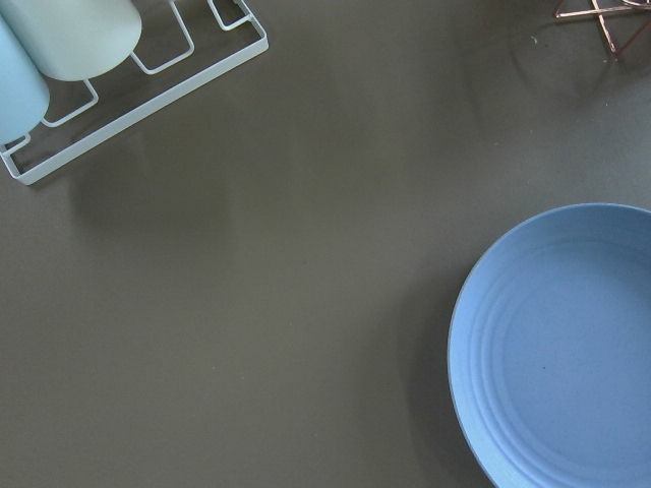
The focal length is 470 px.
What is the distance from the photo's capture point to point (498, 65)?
1.301ft

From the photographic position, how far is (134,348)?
341mm

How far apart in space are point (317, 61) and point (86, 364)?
29.7cm

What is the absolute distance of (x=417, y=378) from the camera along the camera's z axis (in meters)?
0.334

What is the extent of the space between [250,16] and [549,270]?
1.042ft

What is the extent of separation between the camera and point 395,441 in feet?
1.062

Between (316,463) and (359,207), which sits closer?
(316,463)

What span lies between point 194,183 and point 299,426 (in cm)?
19.9

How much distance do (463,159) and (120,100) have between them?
28.4cm

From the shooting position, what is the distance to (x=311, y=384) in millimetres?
333

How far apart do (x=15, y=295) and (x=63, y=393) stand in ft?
0.275

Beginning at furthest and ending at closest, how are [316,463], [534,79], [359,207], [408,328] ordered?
[534,79] > [359,207] > [408,328] > [316,463]

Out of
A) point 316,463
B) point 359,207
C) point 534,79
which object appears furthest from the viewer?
point 534,79

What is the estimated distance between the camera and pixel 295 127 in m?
0.384

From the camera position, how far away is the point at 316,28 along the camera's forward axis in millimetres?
407

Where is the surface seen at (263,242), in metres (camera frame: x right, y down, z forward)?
(-0.047, -0.003, 0.360)

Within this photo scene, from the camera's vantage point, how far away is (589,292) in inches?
13.60

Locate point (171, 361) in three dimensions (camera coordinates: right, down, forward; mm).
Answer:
(-110, 82, 338)

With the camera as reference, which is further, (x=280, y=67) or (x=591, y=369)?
(x=280, y=67)

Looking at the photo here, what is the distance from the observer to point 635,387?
0.328 m

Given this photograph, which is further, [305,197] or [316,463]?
[305,197]

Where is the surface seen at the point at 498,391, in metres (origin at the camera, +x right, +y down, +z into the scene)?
(0.120, 0.101, 0.328)

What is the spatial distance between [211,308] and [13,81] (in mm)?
188
